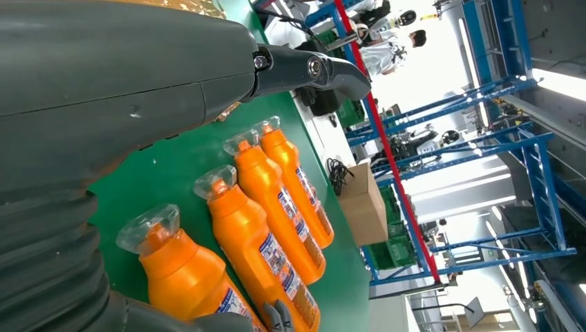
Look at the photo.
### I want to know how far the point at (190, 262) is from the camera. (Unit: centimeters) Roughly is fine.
30 cm.

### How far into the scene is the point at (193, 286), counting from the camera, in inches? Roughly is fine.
11 in.

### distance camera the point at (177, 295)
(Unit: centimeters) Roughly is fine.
28 cm.

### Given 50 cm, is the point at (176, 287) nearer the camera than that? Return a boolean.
True

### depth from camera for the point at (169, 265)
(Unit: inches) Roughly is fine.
11 in.

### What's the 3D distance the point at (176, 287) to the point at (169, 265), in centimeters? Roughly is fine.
2 cm.

